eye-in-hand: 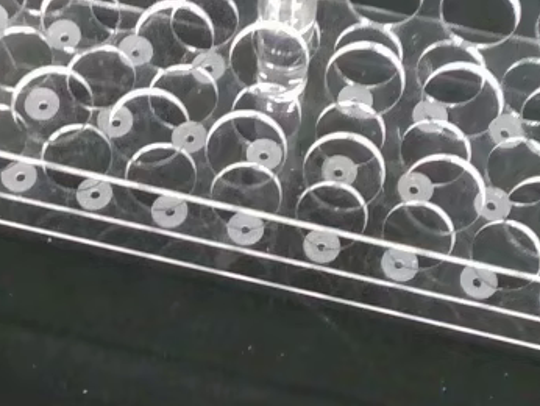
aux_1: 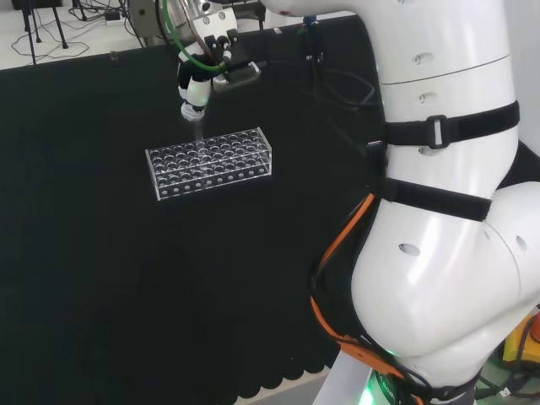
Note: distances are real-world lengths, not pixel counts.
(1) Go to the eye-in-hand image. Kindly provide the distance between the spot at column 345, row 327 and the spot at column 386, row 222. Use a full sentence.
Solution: Measured point to point, the spot at column 345, row 327 and the spot at column 386, row 222 are 3.5 cm apart.
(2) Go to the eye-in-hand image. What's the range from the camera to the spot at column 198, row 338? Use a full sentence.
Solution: Along the camera's viewing axis, the spot at column 198, row 338 is 28.2 cm out.
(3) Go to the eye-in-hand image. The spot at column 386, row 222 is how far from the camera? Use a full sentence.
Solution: The range from the camera to the spot at column 386, row 222 is 29.3 cm.
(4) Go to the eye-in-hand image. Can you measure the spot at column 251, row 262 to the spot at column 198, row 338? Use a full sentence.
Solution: From the spot at column 251, row 262 to the spot at column 198, row 338 it is 2.8 cm.
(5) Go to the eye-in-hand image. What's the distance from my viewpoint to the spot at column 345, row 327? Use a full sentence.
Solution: Along the camera's viewing axis, the spot at column 345, row 327 is 28.5 cm out.
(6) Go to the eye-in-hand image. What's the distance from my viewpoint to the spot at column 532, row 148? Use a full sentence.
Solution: The range from the camera to the spot at column 532, row 148 is 30.1 cm.
